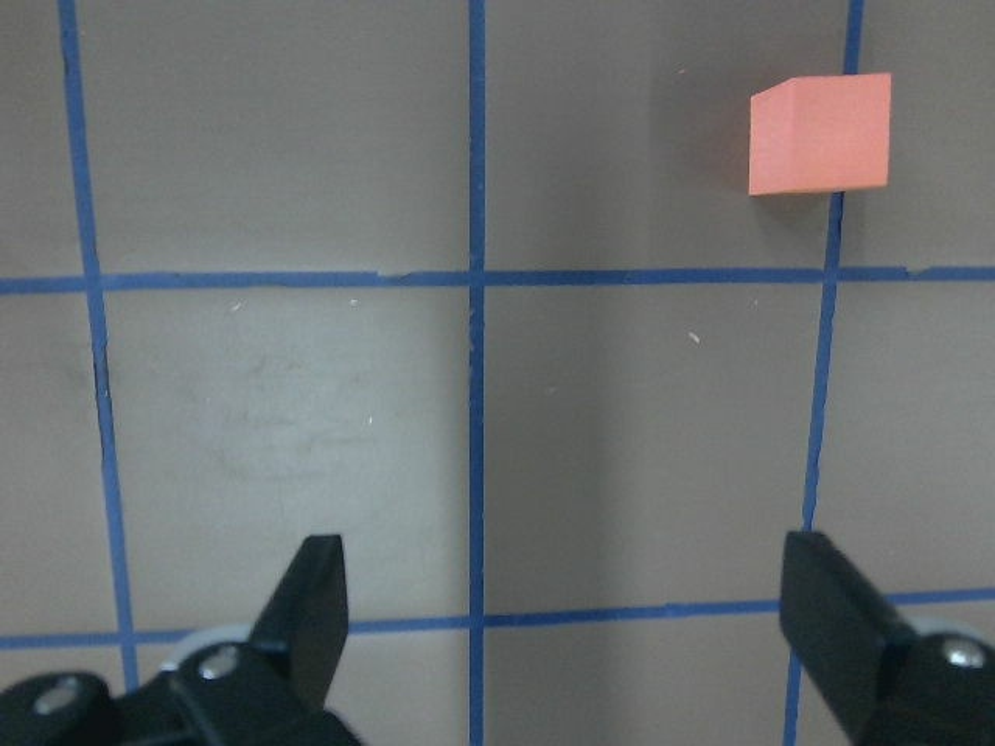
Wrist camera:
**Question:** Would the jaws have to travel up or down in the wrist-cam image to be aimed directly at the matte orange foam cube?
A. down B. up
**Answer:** B.

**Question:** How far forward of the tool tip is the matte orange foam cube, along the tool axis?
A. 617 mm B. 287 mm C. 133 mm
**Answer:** B.

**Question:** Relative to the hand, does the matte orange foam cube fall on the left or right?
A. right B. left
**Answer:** A.

